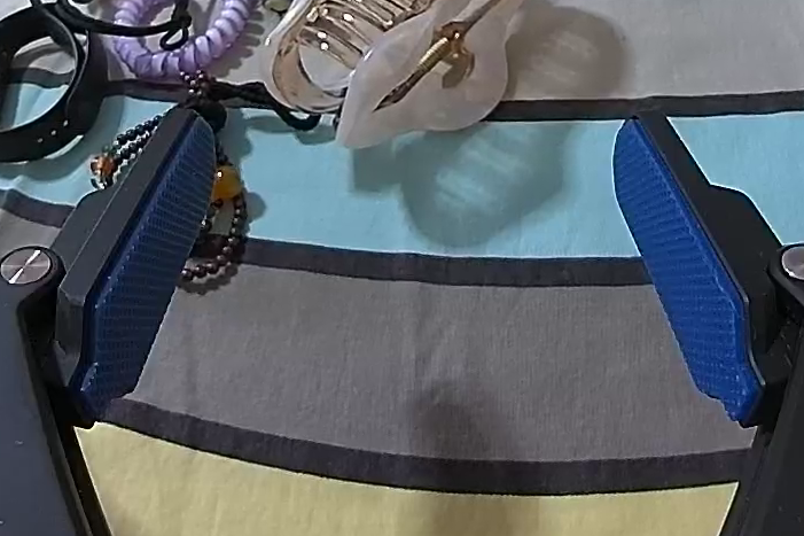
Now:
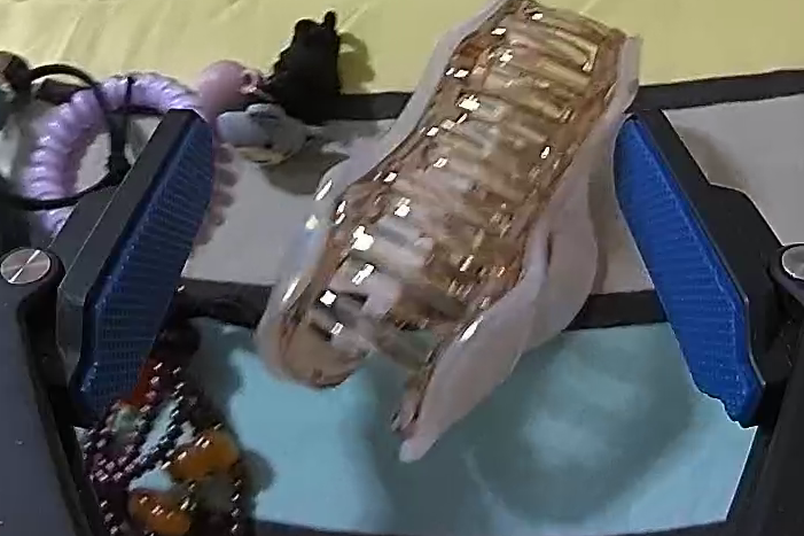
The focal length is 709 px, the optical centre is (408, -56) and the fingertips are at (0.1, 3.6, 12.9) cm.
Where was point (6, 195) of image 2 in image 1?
[92, 36]
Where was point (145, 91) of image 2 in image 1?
out of view
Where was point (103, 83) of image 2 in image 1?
out of view
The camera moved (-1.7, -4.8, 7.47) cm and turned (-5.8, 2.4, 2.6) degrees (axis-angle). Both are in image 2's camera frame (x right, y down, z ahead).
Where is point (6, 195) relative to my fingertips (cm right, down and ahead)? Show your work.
In image 1: (92, 36)
Lens distortion: too large to triangulate
Estimated depth ≈ 13.7 cm
Right of the camera ≈ -9.3 cm
Down from the camera ≈ 5.8 cm
Offset = (right, down, depth) - fingertips = (-9.3, 5.8, 13.7) - (0.1, 3.6, 12.9) = (-9.4, 2.2, 0.8) cm
Between the fingers? no
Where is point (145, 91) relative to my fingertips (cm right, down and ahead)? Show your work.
In image 1: out of view, so can't triangulate
Estimated depth ≈ 16.9 cm
Right of the camera ≈ -6.7 cm
Down from the camera ≈ 3.7 cm
Offset = (right, down, depth) - fingertips = (-6.7, 3.7, 16.9) - (0.1, 3.6, 12.9) = (-6.8, 0.1, 4.0) cm
Between the fingers? no
